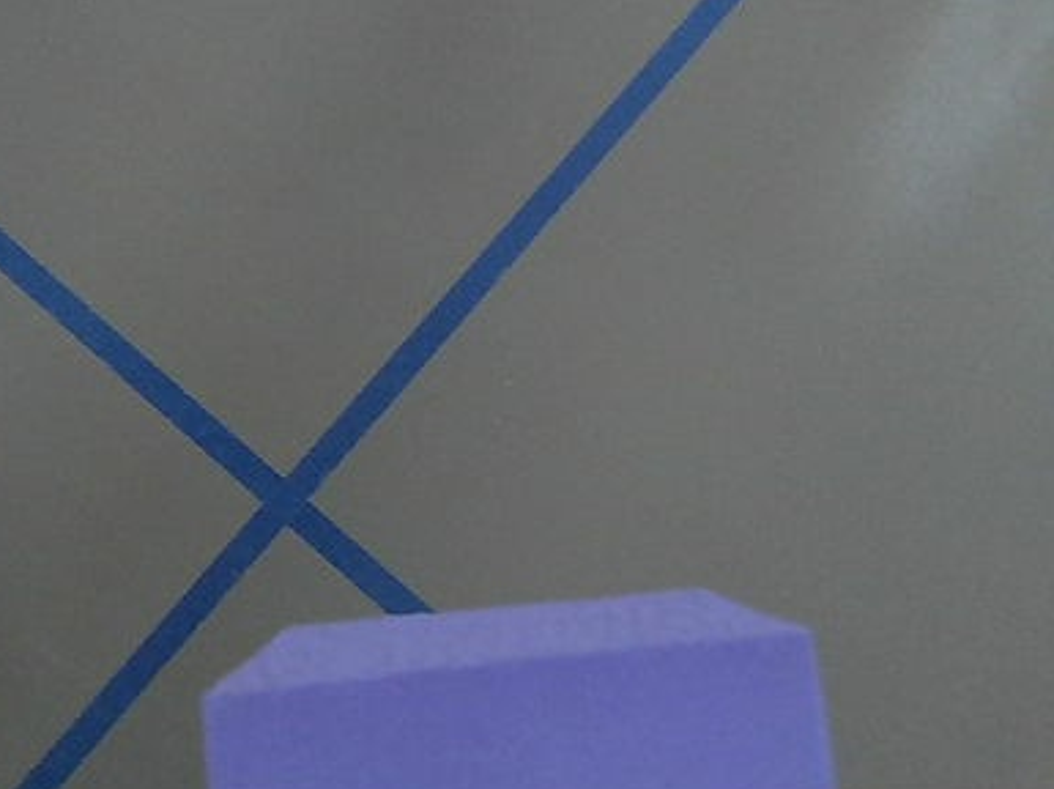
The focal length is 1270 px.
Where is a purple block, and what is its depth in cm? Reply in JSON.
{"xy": [595, 757], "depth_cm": 11.7}
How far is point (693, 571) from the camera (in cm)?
40.1
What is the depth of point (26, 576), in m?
0.397
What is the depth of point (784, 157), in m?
0.424
